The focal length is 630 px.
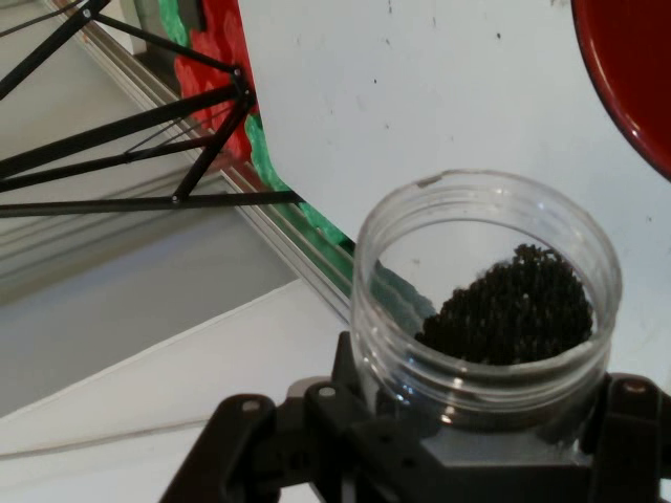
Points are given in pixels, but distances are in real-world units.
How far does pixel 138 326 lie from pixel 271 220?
9.27 inches

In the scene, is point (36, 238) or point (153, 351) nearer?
point (153, 351)

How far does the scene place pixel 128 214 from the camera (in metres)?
1.019

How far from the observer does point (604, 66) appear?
9.17 inches

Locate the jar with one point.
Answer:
[484, 299]

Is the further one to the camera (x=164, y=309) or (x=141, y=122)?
(x=164, y=309)

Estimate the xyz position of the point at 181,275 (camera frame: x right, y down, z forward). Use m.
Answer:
(-0.230, 0.035, 0.949)

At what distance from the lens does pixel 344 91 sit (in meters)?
0.536

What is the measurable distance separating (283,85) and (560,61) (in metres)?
0.360

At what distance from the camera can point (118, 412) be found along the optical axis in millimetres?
750

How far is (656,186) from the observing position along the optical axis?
0.307 m

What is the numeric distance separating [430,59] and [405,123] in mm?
65

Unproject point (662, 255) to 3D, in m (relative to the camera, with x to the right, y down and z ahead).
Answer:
(0.164, 0.002, 0.321)

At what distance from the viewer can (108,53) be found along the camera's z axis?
5.193ft

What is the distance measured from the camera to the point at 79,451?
2.332 ft

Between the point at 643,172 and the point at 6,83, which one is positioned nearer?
the point at 643,172

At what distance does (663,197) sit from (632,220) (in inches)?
0.94

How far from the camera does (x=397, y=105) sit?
47.4cm
